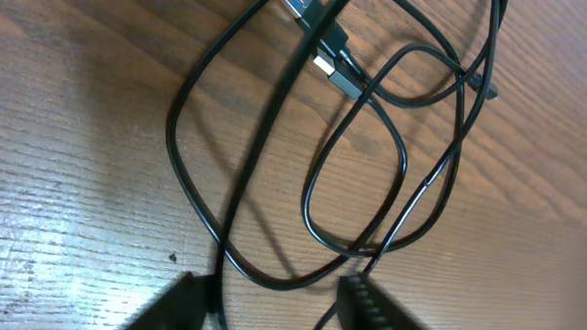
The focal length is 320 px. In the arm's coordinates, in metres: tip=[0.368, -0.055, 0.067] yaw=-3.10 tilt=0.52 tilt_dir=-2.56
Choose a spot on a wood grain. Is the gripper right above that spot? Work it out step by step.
Wood grain: at (80, 219)
Going straight down, the gripper lands at: (208, 216)
Offset right in the image ≈ -0.056 m
Offset up in the image ≈ 0.006 m
Image right, in the arm's axes = (cos(yaw), sin(yaw)) = (cos(-3.10), sin(-3.10)) = (-0.999, -0.042)
Image up, in the arm's axes = (-sin(yaw), cos(yaw)) = (0.042, -0.999)
Move = offset right * image right + offset up * image up = -0.056 * (-0.999, -0.042) + 0.006 * (0.042, -0.999) = (0.056, -0.004) m
Goal = tip + move = (0.368, -0.055) + (0.056, -0.004) = (0.424, -0.059) m
Distance to move = sqrt(0.056^2 + (-0.004)^2) = 0.056 m
Lined up (within 0.02 m)? 0.056 >= 0.02, so no
